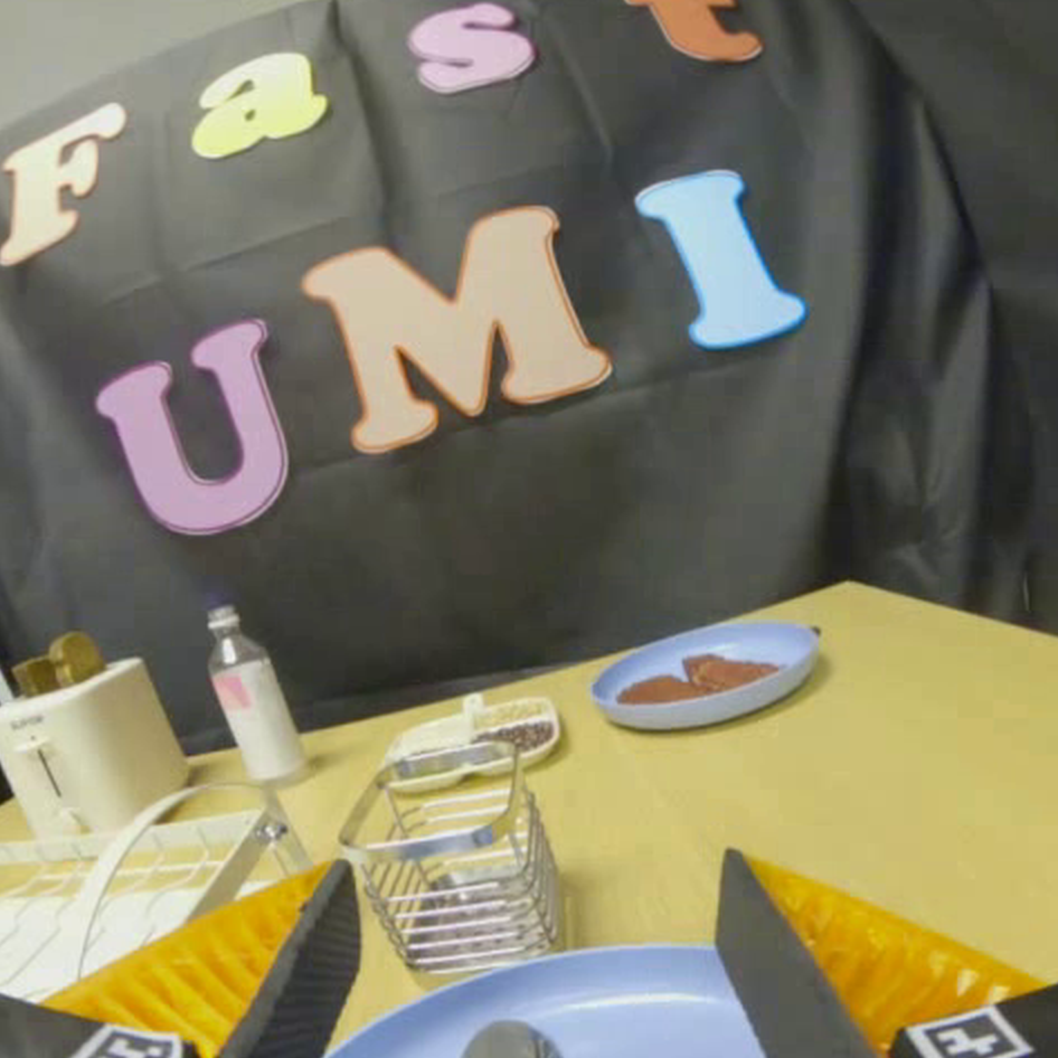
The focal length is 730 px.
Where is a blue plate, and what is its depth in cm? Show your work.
Location: (770, 643)
Edges: (596, 703), (817, 648)
Apparent span = sqrt((817 - 596)^2 + (703 - 648)^2) = 228 px
Actual span: about 19.2 cm
Distance = focal length * actual span / apparent span = 730 * 19.2 / 228 = 61.5 cm
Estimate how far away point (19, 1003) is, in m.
0.06
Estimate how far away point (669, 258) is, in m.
0.89
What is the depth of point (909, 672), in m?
0.49
